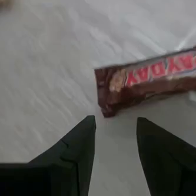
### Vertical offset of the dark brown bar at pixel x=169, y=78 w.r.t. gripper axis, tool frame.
0.019m up

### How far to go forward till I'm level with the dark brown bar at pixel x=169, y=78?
0.024m

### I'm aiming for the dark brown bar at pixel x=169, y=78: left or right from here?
right

